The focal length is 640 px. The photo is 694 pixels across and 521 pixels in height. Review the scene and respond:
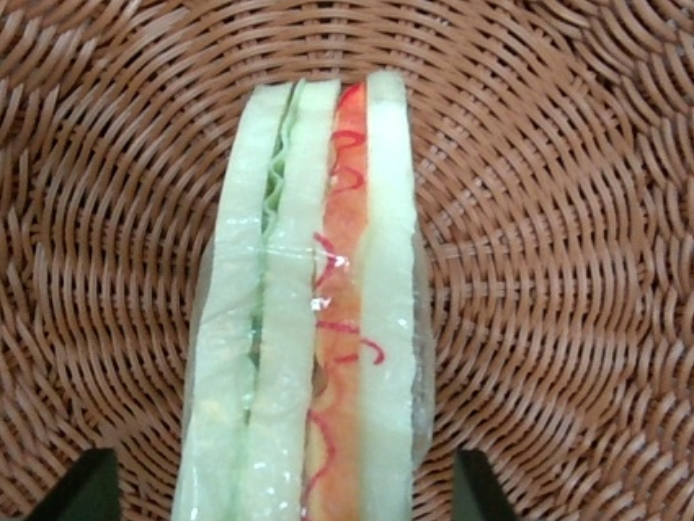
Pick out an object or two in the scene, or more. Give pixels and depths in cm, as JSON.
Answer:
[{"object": "sandwich", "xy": [309, 386], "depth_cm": 13.6}]

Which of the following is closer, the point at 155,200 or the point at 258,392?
the point at 258,392

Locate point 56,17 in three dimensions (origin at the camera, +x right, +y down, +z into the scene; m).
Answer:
(-0.087, -0.073, 0.188)

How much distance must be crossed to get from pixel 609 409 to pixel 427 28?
0.481 ft

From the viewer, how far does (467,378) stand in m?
0.224

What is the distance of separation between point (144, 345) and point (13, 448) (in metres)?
0.055

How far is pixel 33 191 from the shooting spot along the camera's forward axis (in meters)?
0.217

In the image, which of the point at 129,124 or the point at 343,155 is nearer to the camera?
the point at 343,155

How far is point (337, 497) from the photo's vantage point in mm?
126

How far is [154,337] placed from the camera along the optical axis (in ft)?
0.736

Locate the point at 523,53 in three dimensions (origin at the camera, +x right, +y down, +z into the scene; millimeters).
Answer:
(56, -66, 203)

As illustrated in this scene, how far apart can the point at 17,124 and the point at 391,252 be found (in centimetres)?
13.6

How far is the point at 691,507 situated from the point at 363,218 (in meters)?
0.140

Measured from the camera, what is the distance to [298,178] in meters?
0.165

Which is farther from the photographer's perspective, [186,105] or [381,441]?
[186,105]

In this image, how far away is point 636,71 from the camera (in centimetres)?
19.5

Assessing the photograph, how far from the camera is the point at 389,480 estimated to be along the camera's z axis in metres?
0.129

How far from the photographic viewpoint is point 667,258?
8.40 inches
